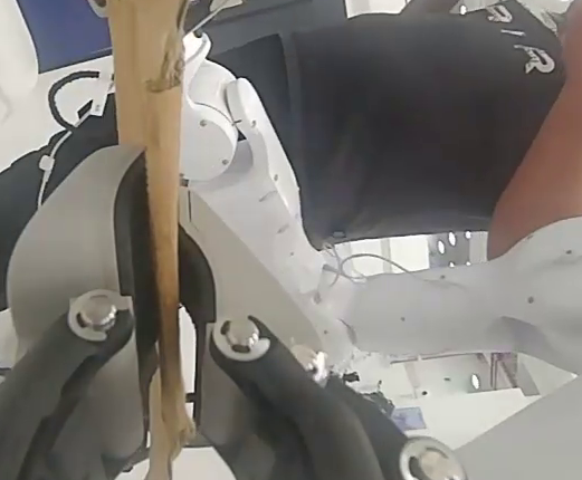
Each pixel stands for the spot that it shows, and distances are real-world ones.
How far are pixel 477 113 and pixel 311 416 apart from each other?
758 millimetres

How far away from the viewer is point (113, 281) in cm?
9.8

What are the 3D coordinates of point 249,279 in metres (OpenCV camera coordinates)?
(-0.008, 0.008, 0.108)

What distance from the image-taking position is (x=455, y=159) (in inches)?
30.86

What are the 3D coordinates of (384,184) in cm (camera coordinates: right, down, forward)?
(12.9, -7.9, 79.7)

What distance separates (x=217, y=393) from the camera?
0.298 feet

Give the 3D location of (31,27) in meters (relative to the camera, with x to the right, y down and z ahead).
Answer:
(-0.306, -0.257, 0.581)

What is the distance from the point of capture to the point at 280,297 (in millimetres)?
105

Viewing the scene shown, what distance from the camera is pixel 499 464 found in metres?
0.38

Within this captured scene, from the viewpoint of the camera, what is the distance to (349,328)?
0.66 meters

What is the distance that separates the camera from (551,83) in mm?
761

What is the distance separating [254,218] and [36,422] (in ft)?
1.57

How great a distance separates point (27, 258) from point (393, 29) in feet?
2.60

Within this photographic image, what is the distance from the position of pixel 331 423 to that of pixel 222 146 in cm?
40.4

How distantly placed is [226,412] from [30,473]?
0.03 metres

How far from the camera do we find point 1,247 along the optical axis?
0.83m

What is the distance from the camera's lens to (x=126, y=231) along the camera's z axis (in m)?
0.11
